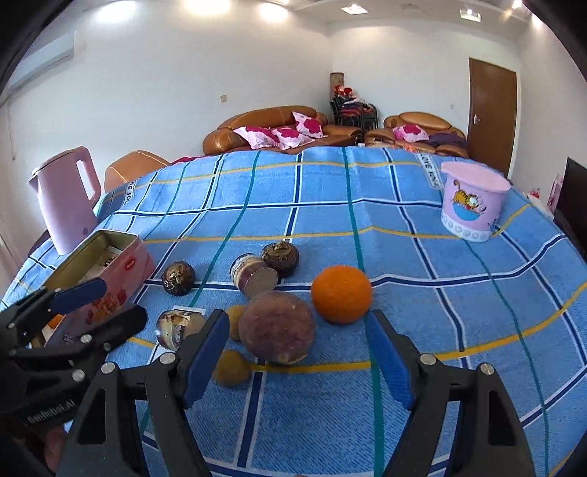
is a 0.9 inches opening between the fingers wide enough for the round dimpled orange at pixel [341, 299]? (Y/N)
N

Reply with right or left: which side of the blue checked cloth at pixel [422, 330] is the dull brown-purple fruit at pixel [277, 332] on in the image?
left

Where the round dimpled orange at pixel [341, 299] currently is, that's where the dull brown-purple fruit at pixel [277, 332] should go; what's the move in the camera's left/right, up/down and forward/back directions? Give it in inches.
1.7 right, 0.5 up, 1.2 forward

